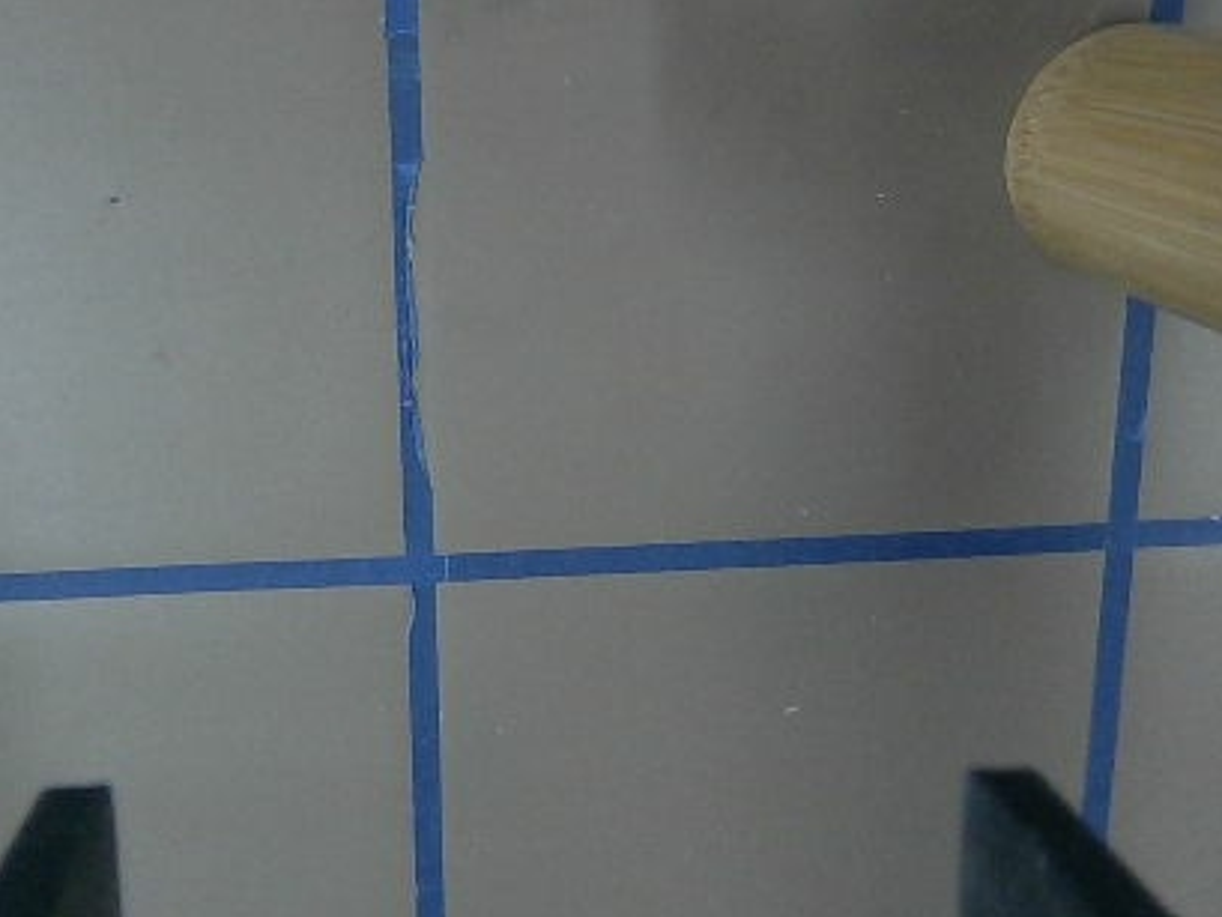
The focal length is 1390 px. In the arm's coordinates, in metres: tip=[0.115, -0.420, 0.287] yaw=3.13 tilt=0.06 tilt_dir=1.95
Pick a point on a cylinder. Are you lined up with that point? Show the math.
Cylinder: at (1148, 141)
Going straight down, the gripper lands at: (445, 332)
Offset right in the image ~ 0.183 m
Offset up in the image ~ 0.061 m
Image right, in the arm's axes = (cos(yaw), sin(yaw)) = (cos(3.13), sin(3.13)) = (-1.000, 0.012)
Image up, in the arm's axes = (-sin(yaw), cos(yaw)) = (-0.012, -1.000)
Move = offset right * image right + offset up * image up = 0.183 * (-1.000, 0.012) + 0.061 * (-0.012, -1.000) = (-0.184, -0.059) m
Target = tip + move = (0.115, -0.420) + (-0.184, -0.059) = (-0.069, -0.479) m
Length of the move = sqrt((-0.184)**2 + (-0.059)**2) = 0.193 m
Lined up (within 0.02 m)? 0.193 >= 0.02, so no
